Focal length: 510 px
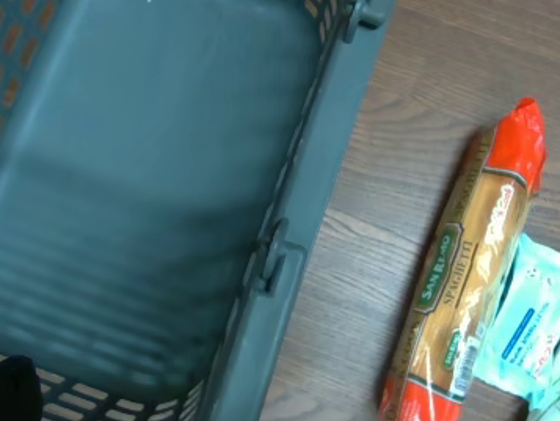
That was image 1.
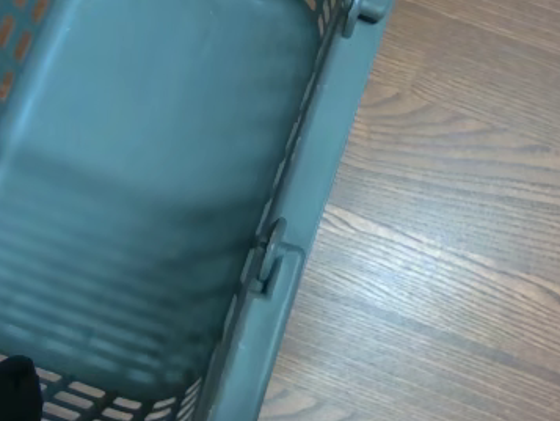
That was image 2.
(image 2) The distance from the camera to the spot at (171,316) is 41.7 cm.
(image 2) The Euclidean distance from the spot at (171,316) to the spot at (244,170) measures 13.3 cm.
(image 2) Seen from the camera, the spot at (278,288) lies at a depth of 16.6 cm.
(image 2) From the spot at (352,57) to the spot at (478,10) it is 36.2 cm.
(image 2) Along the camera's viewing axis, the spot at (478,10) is 47.5 cm out.
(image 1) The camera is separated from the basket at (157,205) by 43.4 cm.
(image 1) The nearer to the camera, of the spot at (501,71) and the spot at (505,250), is the spot at (505,250).
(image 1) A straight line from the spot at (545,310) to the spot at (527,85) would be 21.3 cm long.
